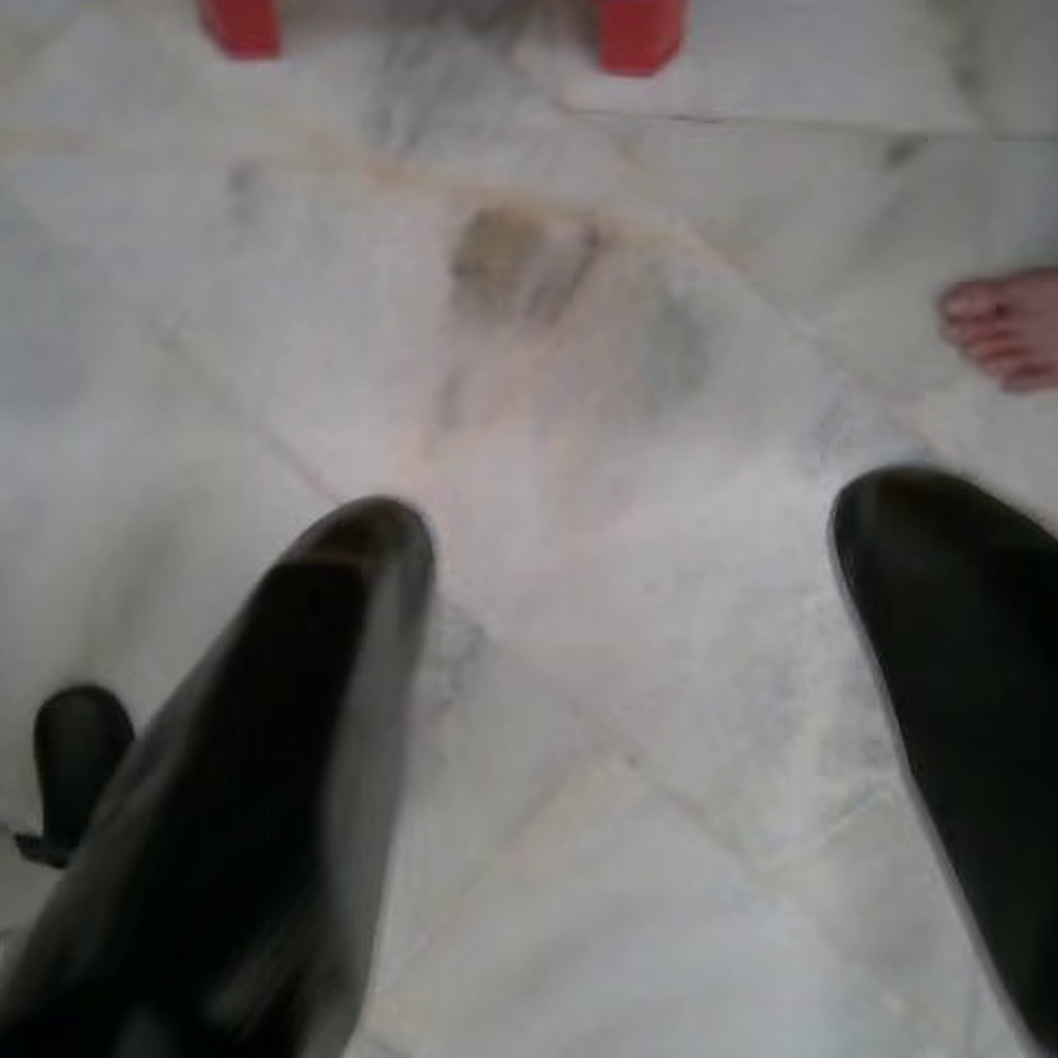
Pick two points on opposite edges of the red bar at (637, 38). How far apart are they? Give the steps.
Physical span ≈ 5.7 cm
Opposite edges: (602, 38), (682, 38)
Span in pixels = 682 - 602 = 80 px
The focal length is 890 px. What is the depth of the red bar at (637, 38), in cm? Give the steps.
Depth = focal length × physical span / span in pixels = 890 × 5.7 / 80 = 63.4 cm
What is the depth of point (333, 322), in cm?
63.4
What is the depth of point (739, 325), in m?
0.645
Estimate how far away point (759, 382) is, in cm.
64.6
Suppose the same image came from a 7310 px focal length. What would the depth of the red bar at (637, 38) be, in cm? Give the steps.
Depth = focal length × physical span / span in pixels = 7310 × 5.7 / 80 = 520.8 cm
